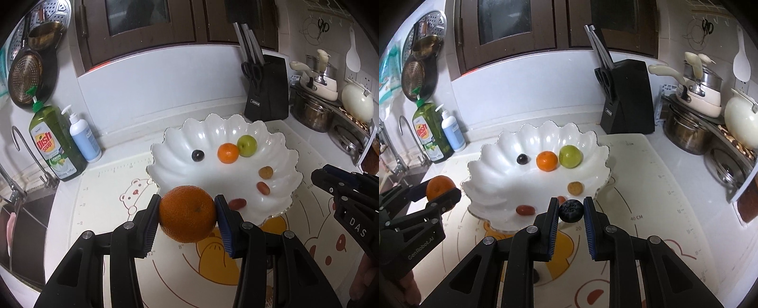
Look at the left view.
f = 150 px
1. What's the z-distance of the pump bottle @ (84,140) from the camera in cm? Return JSON.
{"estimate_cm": 32}
2. What's the z-distance of pixel (78,98) from the camera in cm? Return JSON.
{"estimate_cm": 30}
3. What's the z-distance of pixel (199,158) from the camera in cm? Return JSON.
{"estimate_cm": 31}
4. What's the z-distance of the white scalloped bowl @ (166,156) from the camera in cm? Return JSON.
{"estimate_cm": 30}
